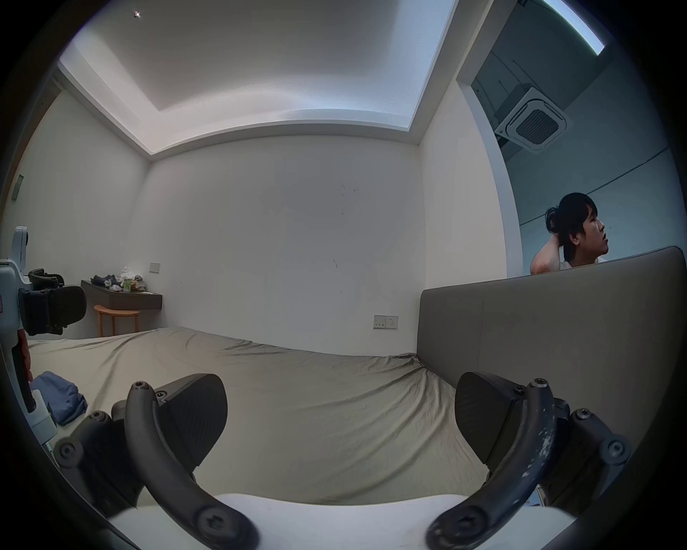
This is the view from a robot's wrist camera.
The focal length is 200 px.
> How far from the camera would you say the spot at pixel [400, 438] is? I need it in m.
The distance between the lens and the spot at pixel [400, 438] is 0.46 m.
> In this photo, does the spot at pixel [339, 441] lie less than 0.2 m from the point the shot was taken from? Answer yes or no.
No
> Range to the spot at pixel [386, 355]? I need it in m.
In camera coordinates, the spot at pixel [386, 355] has a depth of 1.39 m.
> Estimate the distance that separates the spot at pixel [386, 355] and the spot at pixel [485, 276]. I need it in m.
Straight-line distance, the spot at pixel [386, 355] to the spot at pixel [485, 276]: 0.91 m.
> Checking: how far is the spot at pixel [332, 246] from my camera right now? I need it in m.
The spot at pixel [332, 246] sits 1.48 m from the camera.
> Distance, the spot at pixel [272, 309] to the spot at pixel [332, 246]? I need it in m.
The real-world distance between the spot at pixel [272, 309] and the spot at pixel [332, 246] is approximately 0.64 m.
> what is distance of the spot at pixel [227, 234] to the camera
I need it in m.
From where the picture was taken, the spot at pixel [227, 234] is about 1.48 m away.
